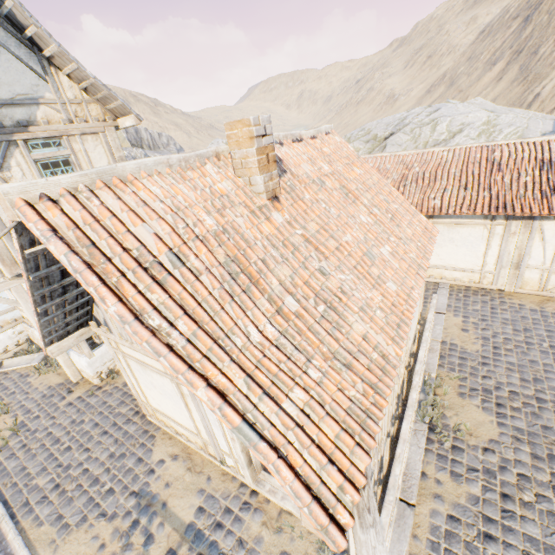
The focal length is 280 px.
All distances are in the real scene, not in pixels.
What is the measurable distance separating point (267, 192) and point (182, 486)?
6.10 meters

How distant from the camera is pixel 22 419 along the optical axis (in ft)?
26.2

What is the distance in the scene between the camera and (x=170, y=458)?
6.30 m

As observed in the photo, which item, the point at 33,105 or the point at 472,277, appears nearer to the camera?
the point at 33,105

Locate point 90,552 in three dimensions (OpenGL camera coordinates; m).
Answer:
(-3.36, -4.95, -4.99)

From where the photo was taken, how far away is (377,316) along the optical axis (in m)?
4.35

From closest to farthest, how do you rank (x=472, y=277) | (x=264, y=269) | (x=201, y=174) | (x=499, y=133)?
(x=264, y=269) → (x=201, y=174) → (x=472, y=277) → (x=499, y=133)

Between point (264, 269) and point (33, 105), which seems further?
point (33, 105)

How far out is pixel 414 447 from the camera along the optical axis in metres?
5.68

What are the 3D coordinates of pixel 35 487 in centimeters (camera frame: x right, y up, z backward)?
(-539, -468, -618)

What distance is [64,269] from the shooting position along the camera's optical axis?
3896mm

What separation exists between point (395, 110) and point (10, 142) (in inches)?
2945

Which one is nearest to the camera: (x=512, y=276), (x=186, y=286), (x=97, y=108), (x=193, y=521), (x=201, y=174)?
(x=186, y=286)

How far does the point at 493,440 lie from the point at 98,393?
1021cm

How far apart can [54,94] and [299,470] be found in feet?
32.2

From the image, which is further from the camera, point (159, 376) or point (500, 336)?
point (500, 336)

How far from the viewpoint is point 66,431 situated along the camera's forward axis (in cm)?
738

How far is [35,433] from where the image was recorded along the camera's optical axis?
7.47 metres

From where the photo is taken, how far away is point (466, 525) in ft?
15.0

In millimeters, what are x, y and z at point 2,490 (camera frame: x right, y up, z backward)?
(-6186, -4783, -6234)

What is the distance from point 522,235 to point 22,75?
14.4m

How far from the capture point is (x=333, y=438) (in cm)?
287

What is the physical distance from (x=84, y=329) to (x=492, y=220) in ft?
38.9
